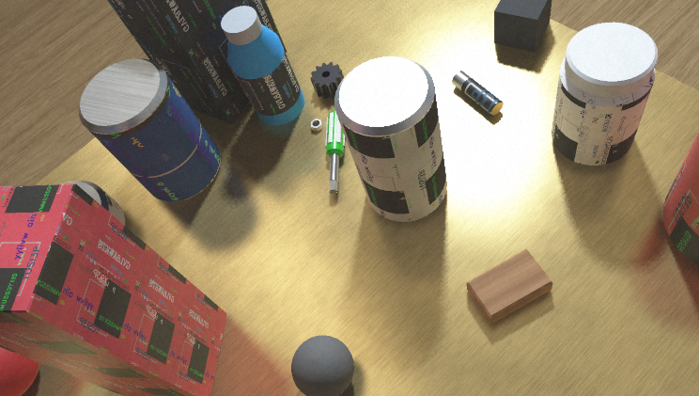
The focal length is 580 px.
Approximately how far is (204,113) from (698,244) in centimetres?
43.0

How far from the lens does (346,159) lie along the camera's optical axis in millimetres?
505

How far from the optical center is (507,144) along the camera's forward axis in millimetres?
477

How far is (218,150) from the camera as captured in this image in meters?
0.53

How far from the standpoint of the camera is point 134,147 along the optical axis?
17.56 inches

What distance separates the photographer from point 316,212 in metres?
0.48

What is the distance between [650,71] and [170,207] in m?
0.39

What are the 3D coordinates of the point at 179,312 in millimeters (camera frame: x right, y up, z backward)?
(-113, -76, -384)

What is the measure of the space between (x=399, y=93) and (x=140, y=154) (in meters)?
0.21

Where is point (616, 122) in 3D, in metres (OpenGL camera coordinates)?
(0.184, 0.052, -0.399)

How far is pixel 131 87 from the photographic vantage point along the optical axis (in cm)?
44.6

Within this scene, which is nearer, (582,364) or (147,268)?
(147,268)

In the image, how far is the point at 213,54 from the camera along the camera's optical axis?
1.641ft

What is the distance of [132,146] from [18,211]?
16.3 centimetres

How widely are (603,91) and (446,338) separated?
196 millimetres

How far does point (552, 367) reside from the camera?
382 mm

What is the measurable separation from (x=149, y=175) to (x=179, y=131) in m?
0.05

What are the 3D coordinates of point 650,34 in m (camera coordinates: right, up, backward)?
(0.831, 0.451, -1.607)

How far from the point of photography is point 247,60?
474 millimetres
